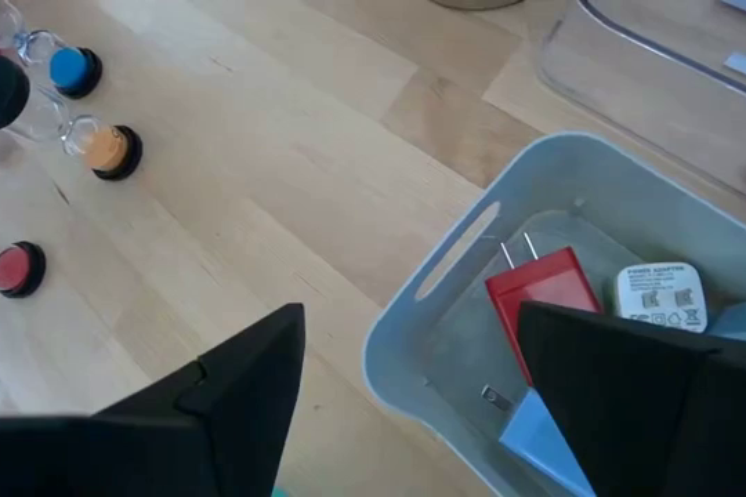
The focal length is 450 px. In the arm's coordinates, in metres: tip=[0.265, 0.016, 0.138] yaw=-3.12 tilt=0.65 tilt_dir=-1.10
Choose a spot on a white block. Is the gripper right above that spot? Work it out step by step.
White block: at (655, 293)
Going straight down, the gripper lands at: (481, 337)
Error right in the picture ≈ 0.078 m
Error up in the picture ≈ 0.016 m
Picture right, in the arm's axes = (cos(yaw), sin(yaw)) = (cos(-3.12), sin(-3.12)) = (-1.000, -0.022)
Picture up, in the arm's axes = (-sin(yaw), cos(yaw)) = (0.022, -1.000)
Move = error right · picture right + error up · picture up = 0.078 · (-1.000, -0.022) + 0.016 · (0.022, -1.000) = (-0.078, -0.018) m
Goal = tip + move = (0.265, 0.016) + (-0.078, -0.018) = (0.187, -0.002) m
Length of the move = √((-0.078)² + (-0.018)²) = 0.080 m
Lined up (within 0.02 m)? 0.080 ≥ 0.02, so no
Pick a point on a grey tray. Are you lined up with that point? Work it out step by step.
Grey tray: at (417, 311)
Going straight down, the gripper lands at: (481, 337)
Error right in the picture ≈ -0.025 m
Error up in the picture ≈ 0.011 m
Picture right, in the arm's axes = (cos(yaw), sin(yaw)) = (cos(-3.12), sin(-3.12)) = (-1.000, -0.022)
Picture up, in the arm's axes = (-sin(yaw), cos(yaw)) = (0.022, -1.000)
Move = error right · picture right + error up · picture up = -0.025 · (-1.000, -0.022) + 0.011 · (0.022, -1.000) = (0.025, -0.010) m
Goal = tip + move = (0.265, 0.016) + (0.025, -0.010) = (0.290, 0.006) m
Length of the move = √(0.025² + (-0.010)²) = 0.027 m
Lined up (within 0.02 m)? 0.027 ≥ 0.02, so no
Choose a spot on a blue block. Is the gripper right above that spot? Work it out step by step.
Blue block: at (542, 428)
Going straight down, the gripper lands at: (481, 337)
Error right in the picture ≈ 0.027 m
Error up in the picture ≈ -0.040 m
Picture right, in the arm's axes = (cos(yaw), sin(yaw)) = (cos(-3.12), sin(-3.12)) = (-1.000, -0.022)
Picture up, in the arm's axes = (-sin(yaw), cos(yaw)) = (0.022, -1.000)
Move = error right · picture right + error up · picture up = 0.027 · (-1.000, -0.022) + (-0.040) · (0.022, -1.000) = (-0.028, 0.039) m
Goal = tip + move = (0.265, 0.016) + (-0.028, 0.039) = (0.237, 0.055) m
Length of the move = √((-0.028)² + 0.039²) = 0.048 m
Lined up (within 0.02 m)? 0.048 ≥ 0.02, so no
